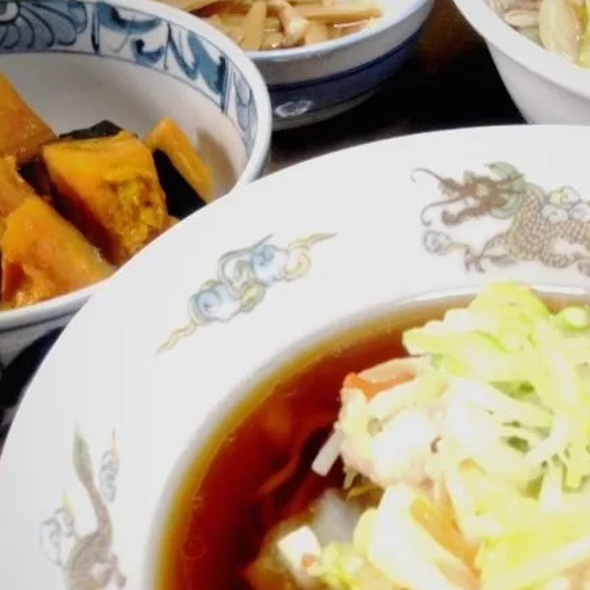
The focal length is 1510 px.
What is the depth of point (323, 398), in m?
0.413
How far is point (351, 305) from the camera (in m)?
0.423
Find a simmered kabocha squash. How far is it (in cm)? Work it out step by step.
Pixel: (109, 191)
Opposite edges: (65, 140), (149, 240)
Size in pixels = sqrt((149 - 65)^2 + (240 - 140)^2) = 131 px
Actual size ≈ 3.6 cm
Distance = focal length * actual size / size in pixels = 1510 * 3.6 / 131 = 41.5 cm
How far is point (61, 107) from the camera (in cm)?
49.5
